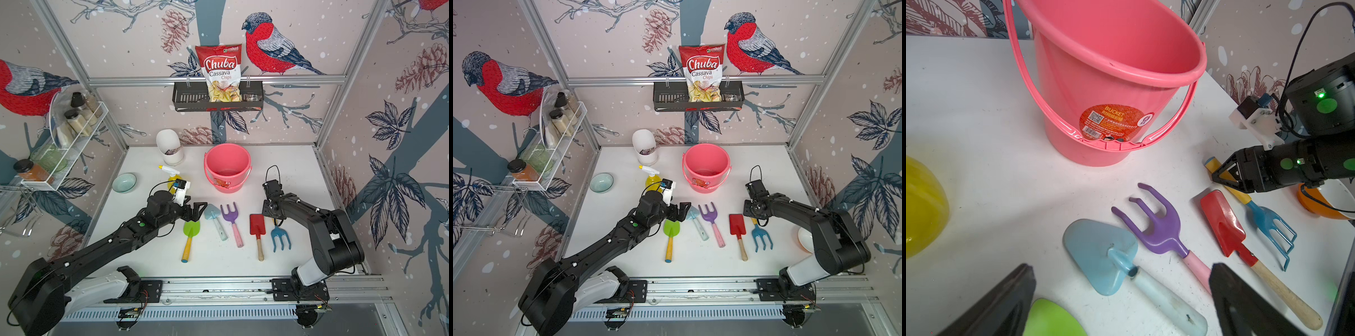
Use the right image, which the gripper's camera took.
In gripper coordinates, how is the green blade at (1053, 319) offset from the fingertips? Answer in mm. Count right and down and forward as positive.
-68, +122, +38
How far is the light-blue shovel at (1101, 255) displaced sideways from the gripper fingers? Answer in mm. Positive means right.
-25
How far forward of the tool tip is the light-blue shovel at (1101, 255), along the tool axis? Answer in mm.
88
